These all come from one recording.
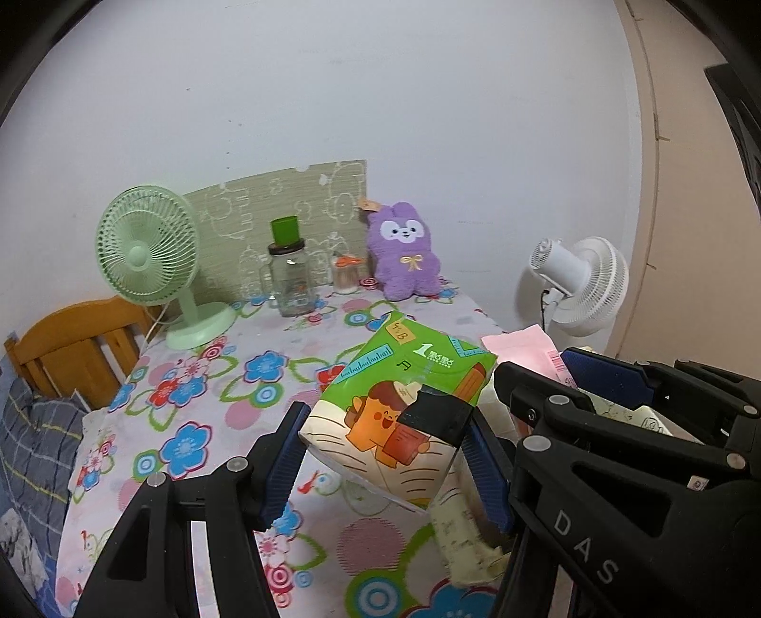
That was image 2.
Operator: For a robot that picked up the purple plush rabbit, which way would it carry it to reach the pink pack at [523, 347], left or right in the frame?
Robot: right
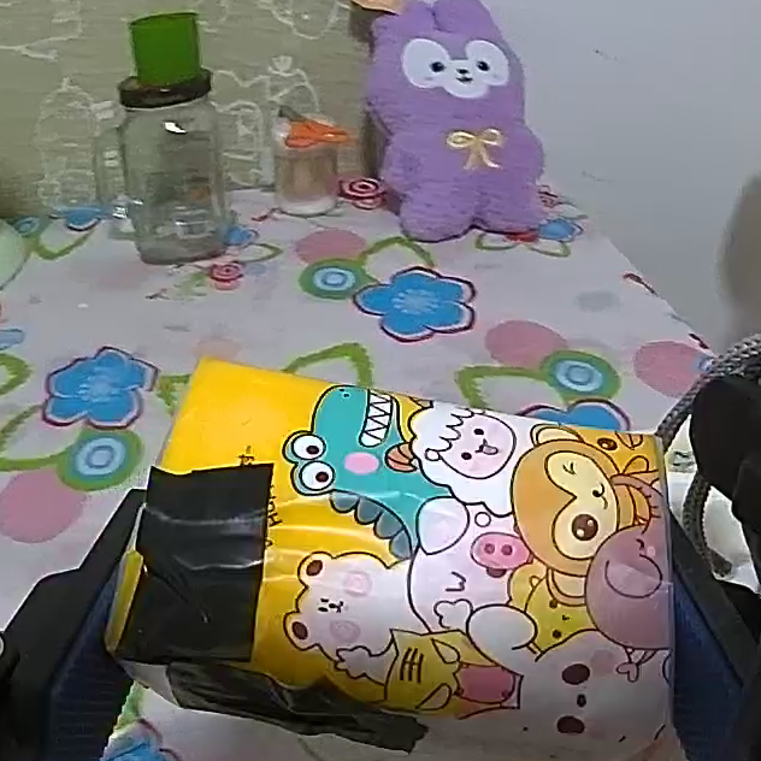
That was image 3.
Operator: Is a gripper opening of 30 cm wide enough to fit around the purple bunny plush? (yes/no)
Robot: yes
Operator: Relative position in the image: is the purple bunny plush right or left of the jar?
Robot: right
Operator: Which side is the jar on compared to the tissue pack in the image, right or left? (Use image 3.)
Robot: left
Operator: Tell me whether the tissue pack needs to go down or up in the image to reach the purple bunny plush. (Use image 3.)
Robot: up
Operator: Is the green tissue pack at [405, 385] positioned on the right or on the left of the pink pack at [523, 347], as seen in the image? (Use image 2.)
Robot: left
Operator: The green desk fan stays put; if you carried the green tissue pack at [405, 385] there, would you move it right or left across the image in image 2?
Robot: left
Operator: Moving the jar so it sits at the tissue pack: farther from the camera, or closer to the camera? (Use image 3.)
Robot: closer
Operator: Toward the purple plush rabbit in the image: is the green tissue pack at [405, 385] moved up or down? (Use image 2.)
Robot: up
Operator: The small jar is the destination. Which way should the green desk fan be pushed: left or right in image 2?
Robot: right
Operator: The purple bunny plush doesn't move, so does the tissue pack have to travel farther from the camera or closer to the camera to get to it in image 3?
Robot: farther
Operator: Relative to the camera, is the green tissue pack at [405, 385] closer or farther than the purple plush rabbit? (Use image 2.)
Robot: closer
